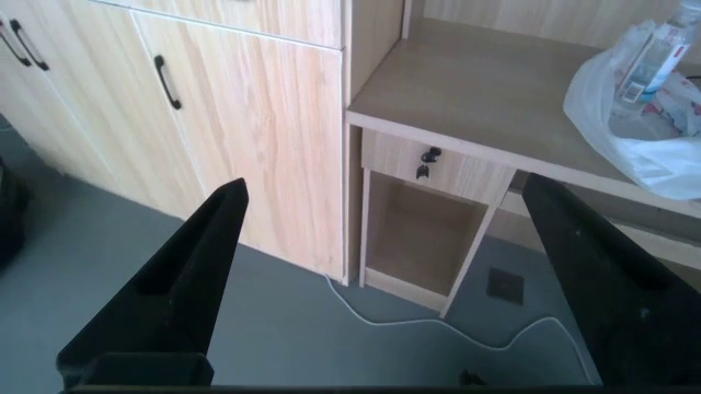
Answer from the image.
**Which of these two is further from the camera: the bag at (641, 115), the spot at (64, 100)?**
the spot at (64, 100)

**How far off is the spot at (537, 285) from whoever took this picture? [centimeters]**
about 101.2 centimeters

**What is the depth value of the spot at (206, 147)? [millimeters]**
about 777 millimeters

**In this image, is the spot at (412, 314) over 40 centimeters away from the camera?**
yes

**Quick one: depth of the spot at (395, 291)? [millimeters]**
about 971 millimeters

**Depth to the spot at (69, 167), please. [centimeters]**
about 111.0 centimeters

